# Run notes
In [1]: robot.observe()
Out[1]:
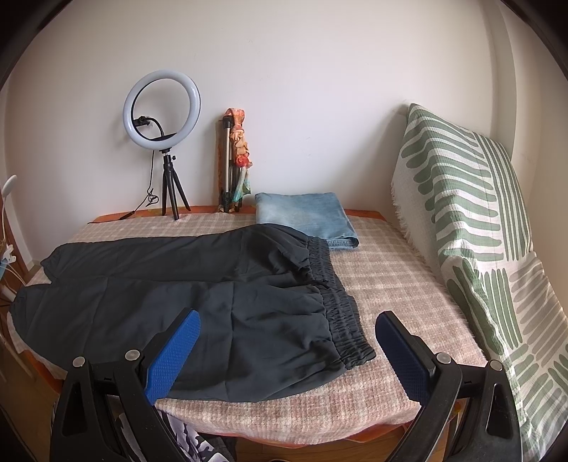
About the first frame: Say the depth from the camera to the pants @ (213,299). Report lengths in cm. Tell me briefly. About 31.0 cm.
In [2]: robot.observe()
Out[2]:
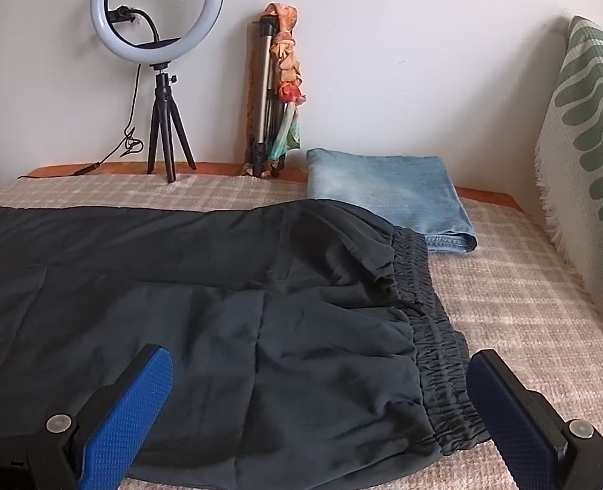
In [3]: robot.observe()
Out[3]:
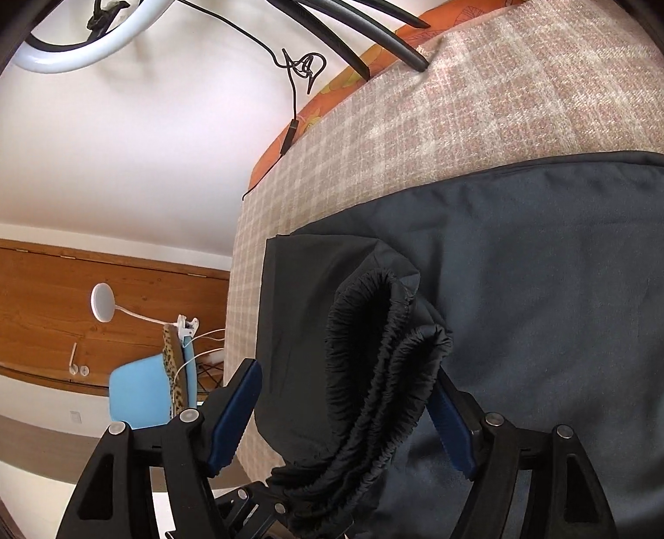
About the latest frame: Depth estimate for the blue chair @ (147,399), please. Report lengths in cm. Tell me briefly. 86.8 cm, roughly.
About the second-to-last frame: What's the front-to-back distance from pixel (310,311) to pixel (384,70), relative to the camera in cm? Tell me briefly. 27.6 cm, approximately.
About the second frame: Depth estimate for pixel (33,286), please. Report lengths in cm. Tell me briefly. 36.2 cm.
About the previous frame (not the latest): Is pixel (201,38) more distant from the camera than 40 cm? Yes.
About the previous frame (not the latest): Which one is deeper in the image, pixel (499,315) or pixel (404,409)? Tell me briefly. Pixel (499,315).
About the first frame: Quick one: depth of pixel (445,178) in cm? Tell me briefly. Somewhere near 45.6 cm.
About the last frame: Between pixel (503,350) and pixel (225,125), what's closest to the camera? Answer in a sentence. Pixel (503,350) is closest.
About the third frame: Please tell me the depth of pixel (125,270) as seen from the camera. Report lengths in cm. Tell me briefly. 122.3 cm or so.
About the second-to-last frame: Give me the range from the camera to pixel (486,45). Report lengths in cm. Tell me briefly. Around 54.8 cm.
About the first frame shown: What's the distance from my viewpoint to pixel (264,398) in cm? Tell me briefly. Maybe 20.5 cm.
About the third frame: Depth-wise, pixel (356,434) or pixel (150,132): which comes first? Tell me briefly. pixel (356,434)
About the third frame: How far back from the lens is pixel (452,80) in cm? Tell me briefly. Looks like 14.8 cm.
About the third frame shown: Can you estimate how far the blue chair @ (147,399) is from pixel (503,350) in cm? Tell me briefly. Approximately 128.1 cm.
